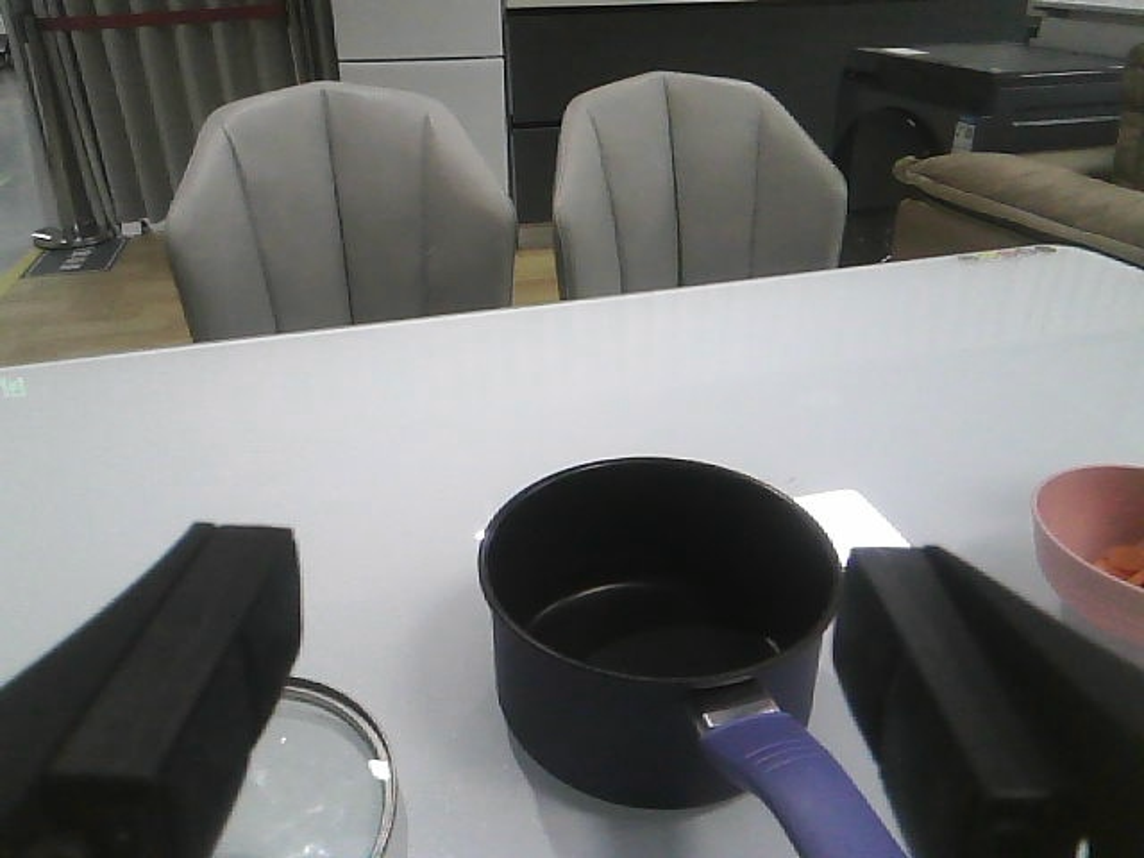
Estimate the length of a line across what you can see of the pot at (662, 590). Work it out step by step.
Actual span: about 15.4 cm
Opposite edges: (503, 712), (819, 643)
Apparent span = sqrt((819 - 503)^2 + (712 - 643)^2) = 323 px
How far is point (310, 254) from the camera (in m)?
1.338
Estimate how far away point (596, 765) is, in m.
0.383
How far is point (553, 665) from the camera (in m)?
0.365
